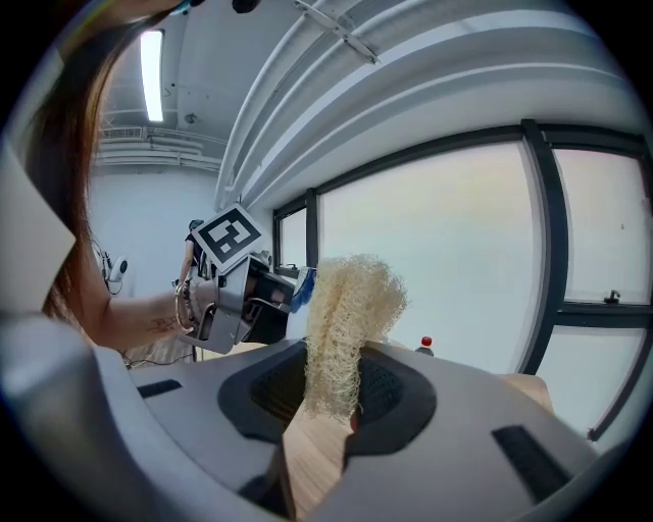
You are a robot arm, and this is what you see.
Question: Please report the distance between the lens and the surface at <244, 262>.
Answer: 141 millimetres

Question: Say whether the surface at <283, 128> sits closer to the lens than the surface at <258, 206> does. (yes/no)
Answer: yes

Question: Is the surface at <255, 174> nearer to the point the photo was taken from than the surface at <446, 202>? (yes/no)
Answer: no

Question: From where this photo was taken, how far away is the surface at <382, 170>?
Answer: 965 millimetres

